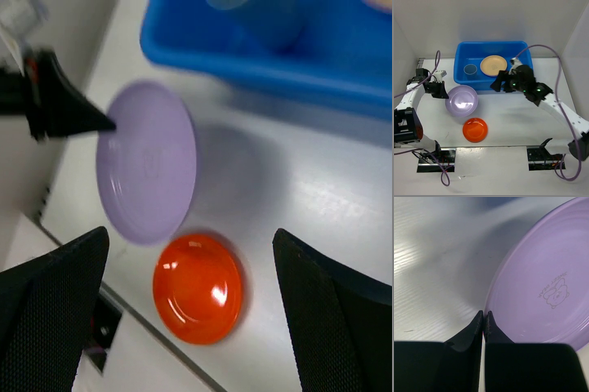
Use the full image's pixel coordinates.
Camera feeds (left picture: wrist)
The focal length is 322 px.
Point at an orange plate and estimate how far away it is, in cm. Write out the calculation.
Position in the image: (197, 287)
Opposite edges: (198, 233), (198, 345)
Apparent size = 345 - 233 = 112 px
Real size ≈ 15.1 cm
Depth = focal length · real size / apparent size = 322 · 15.1 / 112 = 43.4 cm
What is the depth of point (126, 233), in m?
0.411
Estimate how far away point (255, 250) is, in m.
0.424
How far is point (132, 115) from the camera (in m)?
0.415
